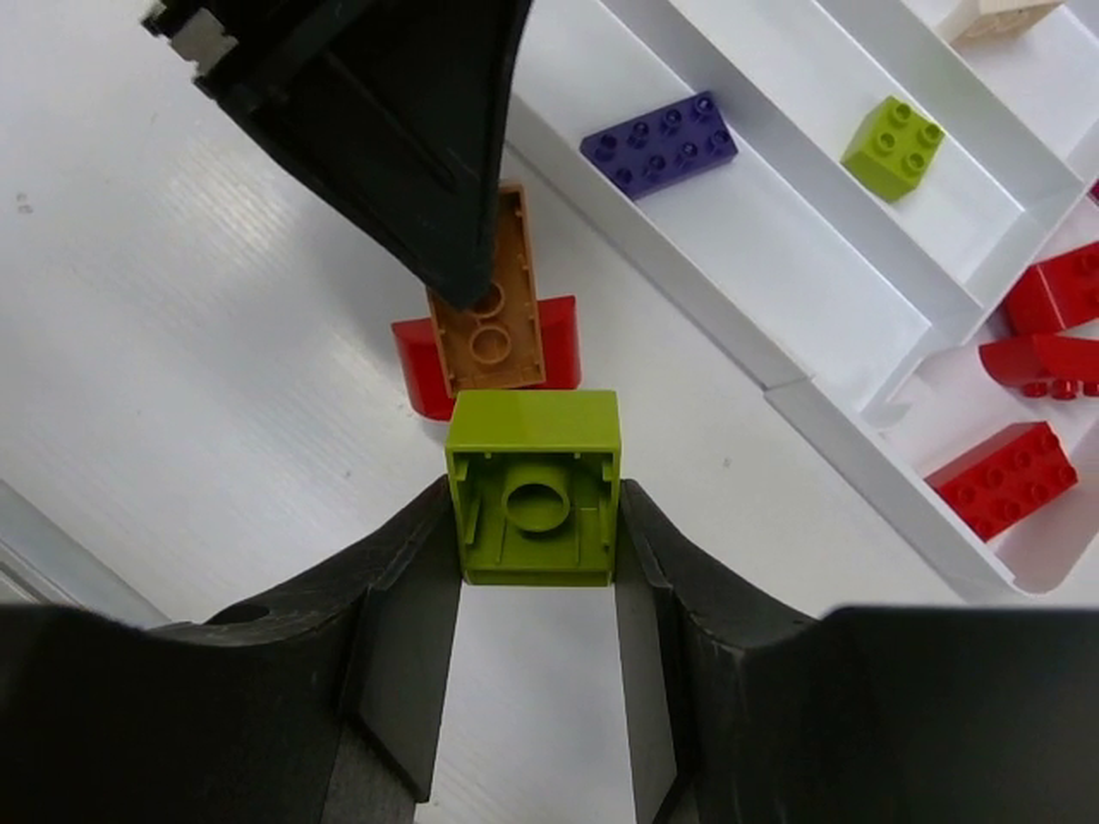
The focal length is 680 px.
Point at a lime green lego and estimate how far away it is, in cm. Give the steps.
Position in the image: (533, 455)
Endpoints: (530, 583), (535, 389)
Size in the image = √((535 − 530)² + (583 − 389)²) = 194 px
Physical size ≈ 3.9 cm
Distance from the camera = focal length × physical size / size in the image = 680 × 3.9 / 194 = 13.7 cm
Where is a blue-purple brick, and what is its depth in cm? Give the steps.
Position in the image: (649, 153)
Endpoints: (645, 115), (673, 185)
Size in the image = √((673 − 645)² + (185 − 115)²) = 75 px
Physical size ≈ 3.4 cm
Distance from the camera = focal length × physical size / size in the image = 680 × 3.4 / 75 = 30.8 cm
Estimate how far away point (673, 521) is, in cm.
29.2
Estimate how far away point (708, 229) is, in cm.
30.3
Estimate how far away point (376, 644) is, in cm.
7.8
